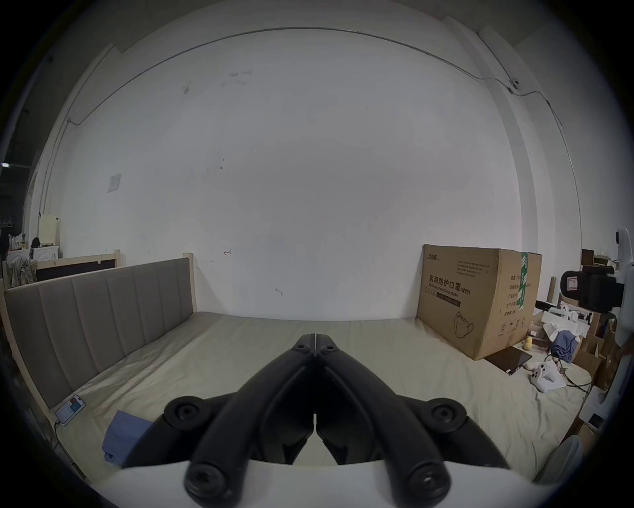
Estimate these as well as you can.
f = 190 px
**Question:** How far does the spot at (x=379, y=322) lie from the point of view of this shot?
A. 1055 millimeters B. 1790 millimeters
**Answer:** A

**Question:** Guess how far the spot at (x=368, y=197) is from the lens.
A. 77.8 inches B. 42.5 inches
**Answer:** B

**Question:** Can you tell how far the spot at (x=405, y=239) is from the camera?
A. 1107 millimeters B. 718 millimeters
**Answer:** A

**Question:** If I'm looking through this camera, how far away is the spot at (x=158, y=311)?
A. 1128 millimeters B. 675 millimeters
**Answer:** B

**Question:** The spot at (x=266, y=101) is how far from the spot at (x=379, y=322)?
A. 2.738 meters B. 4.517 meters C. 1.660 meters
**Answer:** C

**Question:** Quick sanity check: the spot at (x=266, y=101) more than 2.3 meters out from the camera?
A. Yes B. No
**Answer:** B

